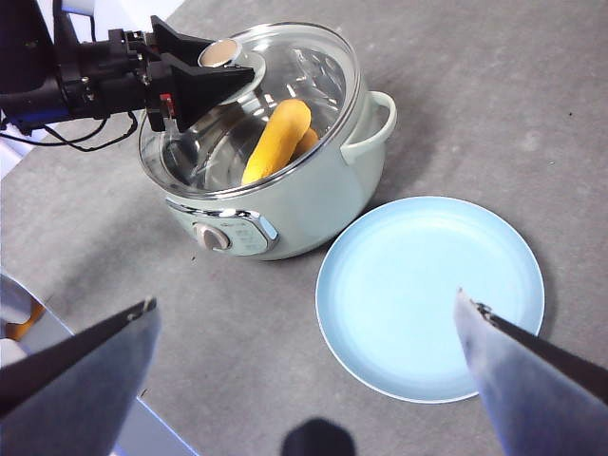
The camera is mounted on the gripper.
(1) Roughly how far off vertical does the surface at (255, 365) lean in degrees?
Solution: 90 deg
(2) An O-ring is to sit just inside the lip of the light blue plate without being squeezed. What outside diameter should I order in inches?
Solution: 7.4 inches
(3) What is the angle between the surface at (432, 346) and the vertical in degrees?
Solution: 89 deg
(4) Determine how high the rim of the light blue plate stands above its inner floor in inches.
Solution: 0.7 inches
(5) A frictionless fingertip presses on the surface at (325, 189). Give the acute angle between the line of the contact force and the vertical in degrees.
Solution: 87 deg
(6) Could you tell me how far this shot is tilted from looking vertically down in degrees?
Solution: 38 deg
